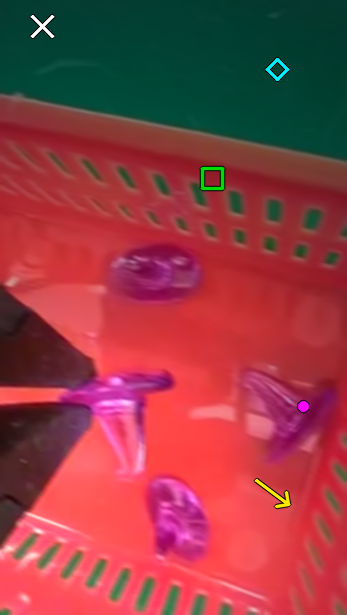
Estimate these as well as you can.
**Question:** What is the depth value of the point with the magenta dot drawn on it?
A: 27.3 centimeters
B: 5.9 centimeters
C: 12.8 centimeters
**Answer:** C

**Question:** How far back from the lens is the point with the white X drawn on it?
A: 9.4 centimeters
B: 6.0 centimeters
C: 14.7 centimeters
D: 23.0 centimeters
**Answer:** C

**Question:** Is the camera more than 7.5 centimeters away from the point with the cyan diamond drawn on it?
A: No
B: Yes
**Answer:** B

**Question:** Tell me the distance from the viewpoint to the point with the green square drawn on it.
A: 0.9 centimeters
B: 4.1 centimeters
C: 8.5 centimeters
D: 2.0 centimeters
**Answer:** C

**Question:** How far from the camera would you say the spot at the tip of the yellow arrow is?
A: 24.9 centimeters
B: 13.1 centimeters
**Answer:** B

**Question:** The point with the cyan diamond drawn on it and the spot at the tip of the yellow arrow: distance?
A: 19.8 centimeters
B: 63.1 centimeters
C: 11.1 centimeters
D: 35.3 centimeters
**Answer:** C

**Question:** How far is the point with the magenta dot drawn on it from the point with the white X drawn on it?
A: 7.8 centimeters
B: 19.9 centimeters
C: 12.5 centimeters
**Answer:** C

